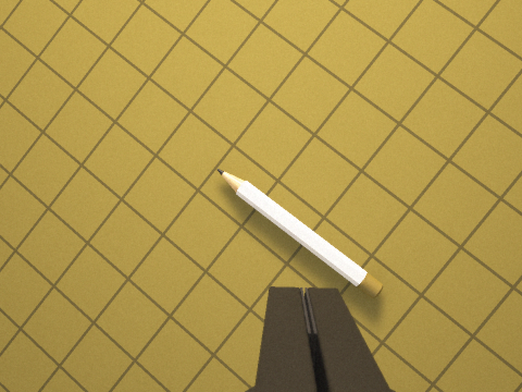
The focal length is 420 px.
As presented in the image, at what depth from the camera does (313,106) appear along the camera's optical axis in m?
0.23

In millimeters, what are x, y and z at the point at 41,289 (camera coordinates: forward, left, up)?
(244, 126, -53)

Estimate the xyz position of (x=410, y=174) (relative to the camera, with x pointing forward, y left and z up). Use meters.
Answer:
(0.218, -0.078, 0.012)

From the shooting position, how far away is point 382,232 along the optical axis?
0.22 meters

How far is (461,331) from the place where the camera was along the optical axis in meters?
0.21

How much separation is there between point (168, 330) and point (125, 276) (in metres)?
0.04

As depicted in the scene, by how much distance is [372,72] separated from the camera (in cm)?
22.3

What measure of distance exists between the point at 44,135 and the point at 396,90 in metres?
0.20

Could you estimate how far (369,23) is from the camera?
8.86 inches

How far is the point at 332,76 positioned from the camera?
226 millimetres

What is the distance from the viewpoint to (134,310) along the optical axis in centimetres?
23.5

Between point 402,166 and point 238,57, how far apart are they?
0.11 meters

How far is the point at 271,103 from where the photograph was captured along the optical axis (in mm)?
230

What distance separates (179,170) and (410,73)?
13.6 cm

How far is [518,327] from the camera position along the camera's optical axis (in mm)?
206

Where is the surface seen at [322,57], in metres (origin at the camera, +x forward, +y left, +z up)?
(0.228, -0.034, 0.076)
